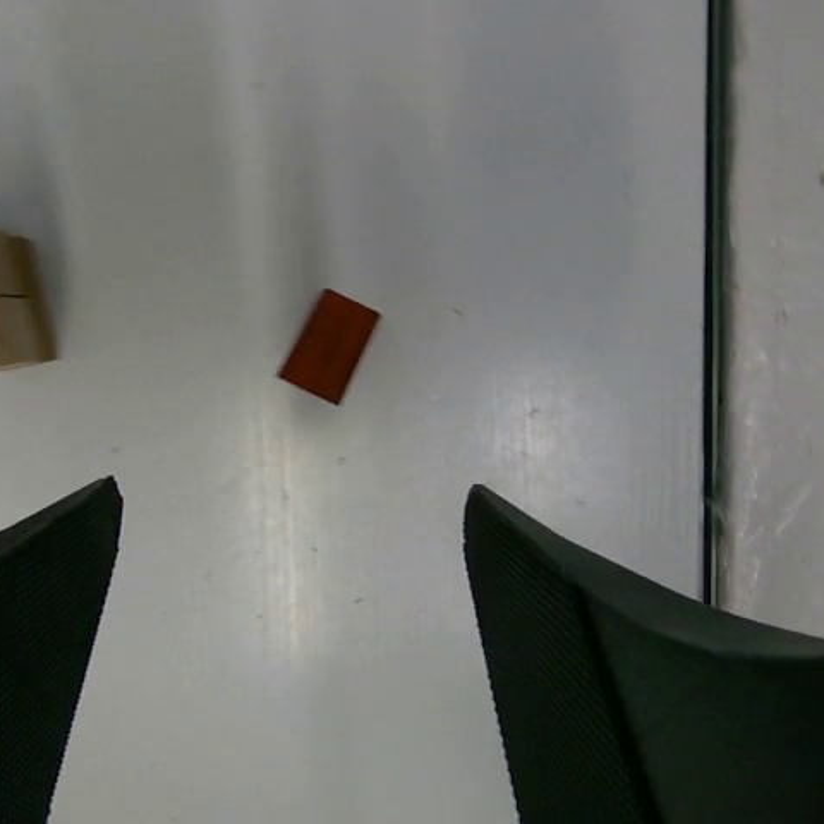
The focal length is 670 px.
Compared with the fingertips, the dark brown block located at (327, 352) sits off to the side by 0.9 cm right.
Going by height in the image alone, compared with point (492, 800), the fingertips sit higher.
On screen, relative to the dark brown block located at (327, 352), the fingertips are lower.
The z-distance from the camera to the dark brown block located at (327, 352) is 28.6 cm.
